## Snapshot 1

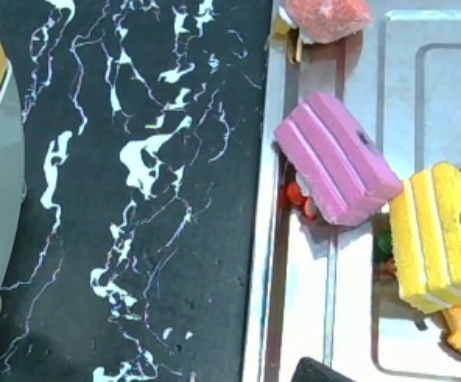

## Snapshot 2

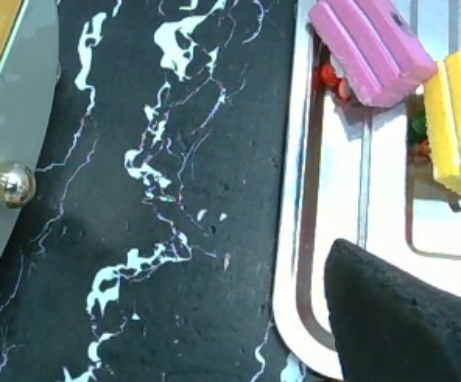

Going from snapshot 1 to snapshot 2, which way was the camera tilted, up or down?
Down.

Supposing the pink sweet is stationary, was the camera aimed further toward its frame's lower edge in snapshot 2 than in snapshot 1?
Yes.

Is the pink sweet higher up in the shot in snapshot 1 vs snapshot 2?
No.

